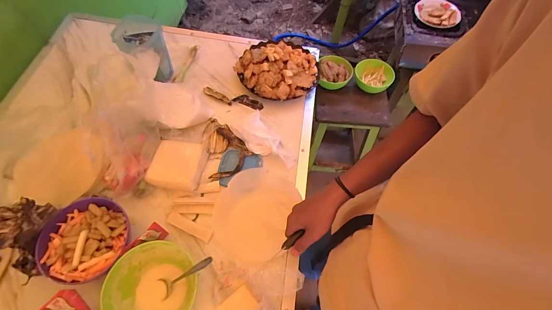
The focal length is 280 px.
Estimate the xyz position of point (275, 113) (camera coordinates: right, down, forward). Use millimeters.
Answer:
(-1, -108, 734)

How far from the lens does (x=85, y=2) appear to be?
1.389 meters

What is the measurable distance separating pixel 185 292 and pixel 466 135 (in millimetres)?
500

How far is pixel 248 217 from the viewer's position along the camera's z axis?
23.70 inches

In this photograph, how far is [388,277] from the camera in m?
0.316

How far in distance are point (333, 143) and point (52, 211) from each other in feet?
4.116

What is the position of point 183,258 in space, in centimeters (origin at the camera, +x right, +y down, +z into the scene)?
(-17.2, 19.3, 52.2)

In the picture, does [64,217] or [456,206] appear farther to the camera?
[64,217]

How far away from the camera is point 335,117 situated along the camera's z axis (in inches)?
41.68

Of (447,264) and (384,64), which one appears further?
(384,64)

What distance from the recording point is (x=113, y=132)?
0.534 metres

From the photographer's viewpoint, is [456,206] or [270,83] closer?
[456,206]

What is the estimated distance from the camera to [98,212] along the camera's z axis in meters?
0.530

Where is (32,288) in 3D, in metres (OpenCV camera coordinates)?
(-0.450, 0.248, 0.518)

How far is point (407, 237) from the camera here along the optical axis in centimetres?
30.5

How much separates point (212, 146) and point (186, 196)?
0.437 ft

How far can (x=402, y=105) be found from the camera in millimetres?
1299

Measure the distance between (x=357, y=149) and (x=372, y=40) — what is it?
81.1cm

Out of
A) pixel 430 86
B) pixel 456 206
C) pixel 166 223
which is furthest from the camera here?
pixel 166 223

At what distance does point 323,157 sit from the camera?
1.495 metres

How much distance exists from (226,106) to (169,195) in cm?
27.1

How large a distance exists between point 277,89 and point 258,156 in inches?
7.26

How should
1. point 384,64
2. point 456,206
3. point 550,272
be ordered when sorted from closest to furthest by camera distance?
point 550,272 < point 456,206 < point 384,64
